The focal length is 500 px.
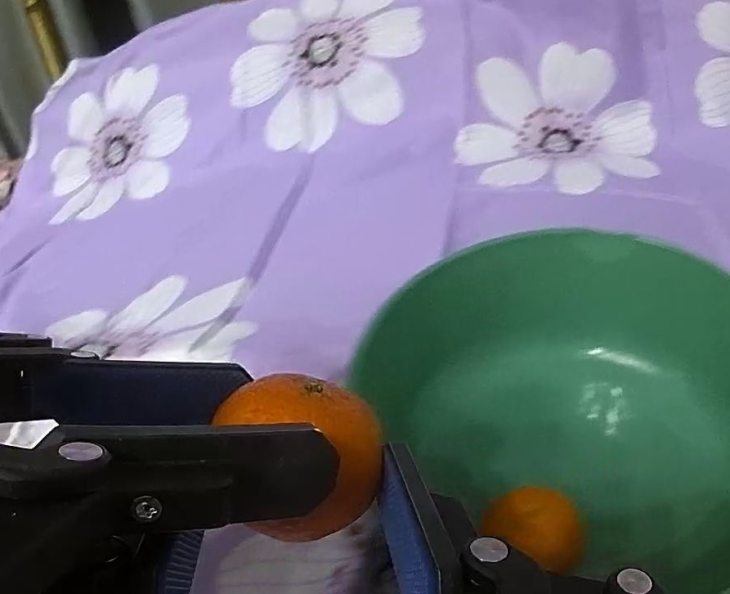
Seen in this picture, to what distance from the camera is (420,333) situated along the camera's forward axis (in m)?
0.25

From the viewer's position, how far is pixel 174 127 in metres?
0.62

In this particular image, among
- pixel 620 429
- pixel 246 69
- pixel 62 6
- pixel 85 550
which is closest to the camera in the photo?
pixel 85 550

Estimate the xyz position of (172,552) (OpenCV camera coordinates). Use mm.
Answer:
(-31, 43, 72)

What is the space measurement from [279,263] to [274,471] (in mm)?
351

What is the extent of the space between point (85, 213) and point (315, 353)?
1.636 ft

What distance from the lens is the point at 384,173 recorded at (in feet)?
1.75

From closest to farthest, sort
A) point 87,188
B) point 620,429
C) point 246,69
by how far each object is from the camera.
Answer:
point 620,429, point 246,69, point 87,188

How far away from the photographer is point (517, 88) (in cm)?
54.6

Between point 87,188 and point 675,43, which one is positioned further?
point 87,188

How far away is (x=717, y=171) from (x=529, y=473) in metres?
0.45

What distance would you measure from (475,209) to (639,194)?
16.9cm

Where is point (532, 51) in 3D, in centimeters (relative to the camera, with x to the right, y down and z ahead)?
(20.9, -29.2, 53.3)

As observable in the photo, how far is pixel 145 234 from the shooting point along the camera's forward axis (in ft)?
1.73

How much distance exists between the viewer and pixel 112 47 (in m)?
0.98

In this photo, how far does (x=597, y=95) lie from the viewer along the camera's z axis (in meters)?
0.52

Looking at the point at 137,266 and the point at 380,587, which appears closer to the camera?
the point at 380,587

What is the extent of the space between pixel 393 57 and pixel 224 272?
13.26 inches

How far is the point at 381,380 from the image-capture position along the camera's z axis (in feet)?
0.73

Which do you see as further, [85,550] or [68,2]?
[68,2]

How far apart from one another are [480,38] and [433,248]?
0.32 meters

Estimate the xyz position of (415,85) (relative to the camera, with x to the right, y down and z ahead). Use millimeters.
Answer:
(65, -249, 558)

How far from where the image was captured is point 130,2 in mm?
890
